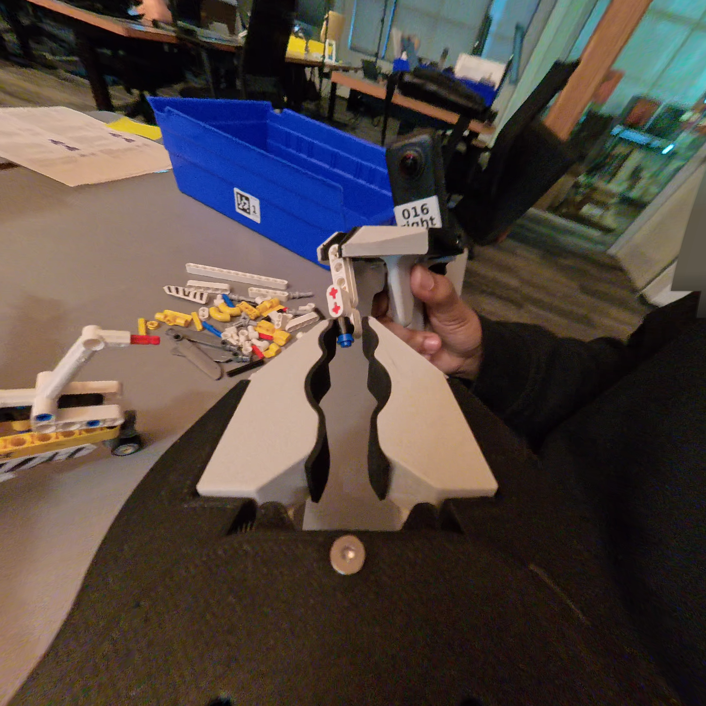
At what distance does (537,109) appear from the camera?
1488 millimetres

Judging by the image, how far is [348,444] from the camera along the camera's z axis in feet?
0.719

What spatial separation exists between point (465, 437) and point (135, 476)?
0.628 feet

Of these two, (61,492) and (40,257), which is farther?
(40,257)

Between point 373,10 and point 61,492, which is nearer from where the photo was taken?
point 61,492

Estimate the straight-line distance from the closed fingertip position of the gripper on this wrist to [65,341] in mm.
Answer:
228

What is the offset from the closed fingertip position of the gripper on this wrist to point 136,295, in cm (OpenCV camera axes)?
(-19.8, -3.9, 11.8)

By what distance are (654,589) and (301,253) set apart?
1.321 feet

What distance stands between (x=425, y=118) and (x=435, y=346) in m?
1.517

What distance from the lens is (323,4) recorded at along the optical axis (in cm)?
379.9

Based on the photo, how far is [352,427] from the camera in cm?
22.9

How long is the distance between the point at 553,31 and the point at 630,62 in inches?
38.77

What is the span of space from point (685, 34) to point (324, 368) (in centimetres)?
605.4

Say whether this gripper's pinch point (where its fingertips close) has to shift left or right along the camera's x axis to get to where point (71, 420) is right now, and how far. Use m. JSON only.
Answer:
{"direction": "left", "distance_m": 0.128}

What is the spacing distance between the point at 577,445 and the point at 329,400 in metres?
0.206

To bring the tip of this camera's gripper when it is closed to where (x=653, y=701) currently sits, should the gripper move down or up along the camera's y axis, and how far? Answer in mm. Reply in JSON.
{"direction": "down", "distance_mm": 60}

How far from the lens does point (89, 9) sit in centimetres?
155.0

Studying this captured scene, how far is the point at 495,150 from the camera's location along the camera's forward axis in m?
1.720

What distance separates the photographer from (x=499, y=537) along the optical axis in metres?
0.056

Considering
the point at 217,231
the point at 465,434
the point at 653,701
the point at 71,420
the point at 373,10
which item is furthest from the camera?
the point at 373,10

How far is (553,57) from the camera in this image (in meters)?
3.801

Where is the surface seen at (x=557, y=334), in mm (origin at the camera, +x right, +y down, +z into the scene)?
(1224, -113, 1771)

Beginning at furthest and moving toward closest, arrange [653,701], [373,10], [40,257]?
1. [373,10]
2. [40,257]
3. [653,701]

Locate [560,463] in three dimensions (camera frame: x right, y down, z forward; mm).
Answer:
(173, 92, 246)

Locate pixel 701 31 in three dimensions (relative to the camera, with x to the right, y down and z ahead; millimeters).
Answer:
(3821, -3527, 3249)

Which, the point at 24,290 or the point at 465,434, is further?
the point at 24,290

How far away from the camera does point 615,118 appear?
3719 millimetres
